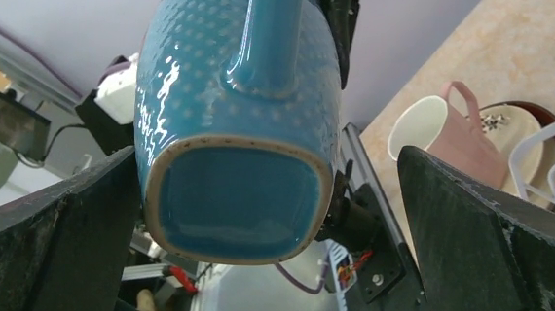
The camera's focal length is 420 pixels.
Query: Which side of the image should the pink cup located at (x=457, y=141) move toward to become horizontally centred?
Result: left
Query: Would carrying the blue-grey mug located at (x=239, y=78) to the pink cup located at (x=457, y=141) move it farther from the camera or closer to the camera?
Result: farther
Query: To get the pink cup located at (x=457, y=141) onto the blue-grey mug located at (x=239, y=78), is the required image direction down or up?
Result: up
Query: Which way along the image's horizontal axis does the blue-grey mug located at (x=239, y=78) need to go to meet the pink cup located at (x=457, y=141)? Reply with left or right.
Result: right
